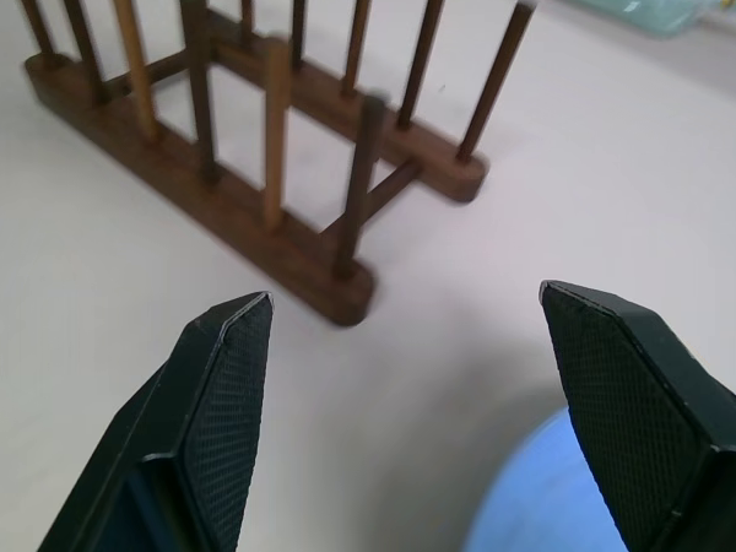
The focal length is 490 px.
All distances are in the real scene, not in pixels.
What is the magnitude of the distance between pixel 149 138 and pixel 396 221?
121mm

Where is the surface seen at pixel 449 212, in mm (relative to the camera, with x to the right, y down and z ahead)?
(41, -32, 245)

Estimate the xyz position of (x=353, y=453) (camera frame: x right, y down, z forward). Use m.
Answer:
(-0.005, 0.061, 0.165)

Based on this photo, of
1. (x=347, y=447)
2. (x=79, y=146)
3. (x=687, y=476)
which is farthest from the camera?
(x=79, y=146)

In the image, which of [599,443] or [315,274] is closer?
[599,443]

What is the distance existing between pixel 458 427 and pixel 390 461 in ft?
0.094

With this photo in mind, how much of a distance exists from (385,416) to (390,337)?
0.109 ft

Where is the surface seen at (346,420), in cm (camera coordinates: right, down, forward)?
(-0.8, 5.1, 17.2)

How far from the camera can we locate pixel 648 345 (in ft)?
0.234

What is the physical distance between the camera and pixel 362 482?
0.522ft

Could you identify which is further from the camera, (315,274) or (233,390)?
(315,274)

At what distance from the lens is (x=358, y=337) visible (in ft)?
0.639

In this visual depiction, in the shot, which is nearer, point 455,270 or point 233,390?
point 233,390

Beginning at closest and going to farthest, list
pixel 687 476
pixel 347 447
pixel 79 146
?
1. pixel 687 476
2. pixel 347 447
3. pixel 79 146

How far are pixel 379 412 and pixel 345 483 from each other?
1.11 inches

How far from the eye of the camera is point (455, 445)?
17.1cm

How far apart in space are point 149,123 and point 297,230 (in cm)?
8.6

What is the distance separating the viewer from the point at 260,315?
95 mm

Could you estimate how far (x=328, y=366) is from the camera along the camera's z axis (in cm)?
18.6

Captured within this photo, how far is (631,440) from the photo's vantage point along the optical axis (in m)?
0.071

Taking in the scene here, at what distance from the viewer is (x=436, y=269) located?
221 millimetres

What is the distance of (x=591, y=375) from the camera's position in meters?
0.082

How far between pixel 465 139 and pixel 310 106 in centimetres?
9.1
